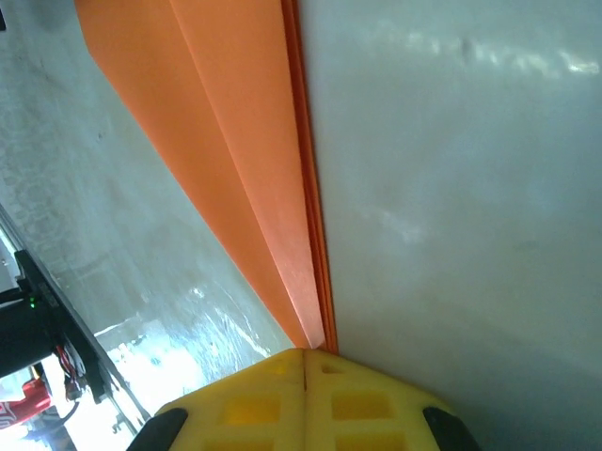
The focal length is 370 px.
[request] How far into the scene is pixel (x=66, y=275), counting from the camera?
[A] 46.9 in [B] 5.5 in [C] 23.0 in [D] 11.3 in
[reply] [D]
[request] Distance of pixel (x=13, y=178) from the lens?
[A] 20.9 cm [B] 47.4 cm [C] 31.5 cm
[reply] [C]
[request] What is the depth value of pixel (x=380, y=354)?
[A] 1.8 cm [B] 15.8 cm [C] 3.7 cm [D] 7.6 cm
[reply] [D]
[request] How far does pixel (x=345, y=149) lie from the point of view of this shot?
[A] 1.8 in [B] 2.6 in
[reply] [B]
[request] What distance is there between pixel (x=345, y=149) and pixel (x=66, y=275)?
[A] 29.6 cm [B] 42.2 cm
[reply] [A]
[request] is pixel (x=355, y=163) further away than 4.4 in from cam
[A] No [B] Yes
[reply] [A]
